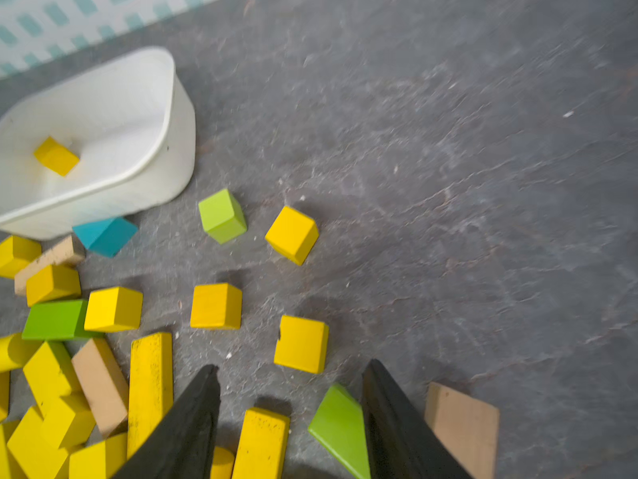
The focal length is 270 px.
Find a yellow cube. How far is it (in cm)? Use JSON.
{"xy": [217, 300], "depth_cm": 20.9}
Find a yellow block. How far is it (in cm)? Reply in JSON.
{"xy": [260, 457], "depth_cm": 17.6}
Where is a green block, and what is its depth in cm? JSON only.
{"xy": [223, 218], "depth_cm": 23.4}
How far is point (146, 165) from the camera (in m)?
0.240
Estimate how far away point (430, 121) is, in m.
0.252
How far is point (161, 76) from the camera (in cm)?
30.6
